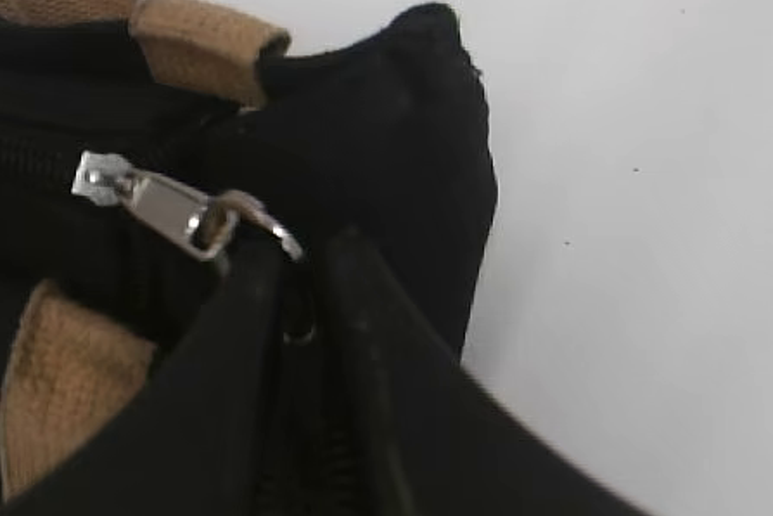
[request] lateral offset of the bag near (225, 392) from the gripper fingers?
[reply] The lateral offset of the bag near (225, 392) from the gripper fingertips is 8 mm to the left.
